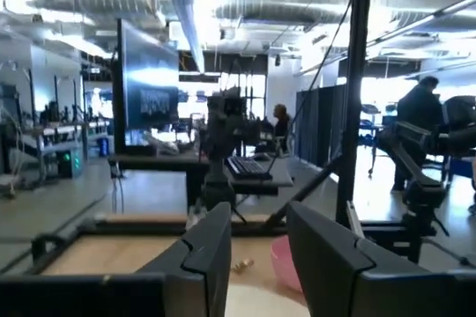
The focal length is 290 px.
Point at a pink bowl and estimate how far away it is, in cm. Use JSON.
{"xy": [282, 272], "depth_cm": 53.7}
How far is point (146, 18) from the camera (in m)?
4.305
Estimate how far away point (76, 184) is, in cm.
456.6
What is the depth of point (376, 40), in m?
4.660
